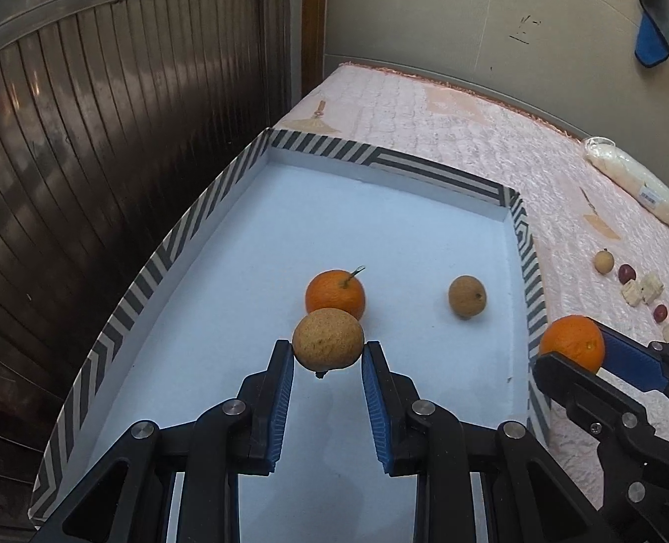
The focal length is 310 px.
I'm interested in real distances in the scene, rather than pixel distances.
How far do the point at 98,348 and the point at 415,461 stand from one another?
5.74 inches

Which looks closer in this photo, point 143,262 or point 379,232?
point 379,232

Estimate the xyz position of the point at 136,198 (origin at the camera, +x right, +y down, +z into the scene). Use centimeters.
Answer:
(-23.8, -9.0, 30.5)

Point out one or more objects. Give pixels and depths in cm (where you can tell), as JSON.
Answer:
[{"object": "stem", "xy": [352, 275], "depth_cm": 15.8}, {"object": "striped tray", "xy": [171, 247], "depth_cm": 16.2}, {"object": "dark wooden panel wall", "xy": [57, 153]}, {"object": "tan rough-skinned fruit", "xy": [328, 339], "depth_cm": 11.0}, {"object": "small brown fruit", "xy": [466, 296], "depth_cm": 16.6}]

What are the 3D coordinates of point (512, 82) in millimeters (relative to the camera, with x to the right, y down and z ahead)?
(437, -463, 549)

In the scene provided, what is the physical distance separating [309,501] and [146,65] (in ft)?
1.36

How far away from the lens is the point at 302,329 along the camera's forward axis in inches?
4.51

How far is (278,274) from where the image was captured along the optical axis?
0.19m

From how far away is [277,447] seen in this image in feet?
0.24

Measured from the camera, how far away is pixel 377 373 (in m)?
0.10

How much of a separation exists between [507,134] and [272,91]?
0.46 metres

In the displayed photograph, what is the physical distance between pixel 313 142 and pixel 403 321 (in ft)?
0.53

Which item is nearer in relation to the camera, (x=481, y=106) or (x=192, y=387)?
(x=192, y=387)

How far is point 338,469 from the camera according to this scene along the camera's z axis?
0.404 feet

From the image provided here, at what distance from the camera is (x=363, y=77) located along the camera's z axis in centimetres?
46.6

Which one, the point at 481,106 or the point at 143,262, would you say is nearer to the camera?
the point at 143,262

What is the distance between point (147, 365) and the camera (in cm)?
14.3

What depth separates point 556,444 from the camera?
0.13m
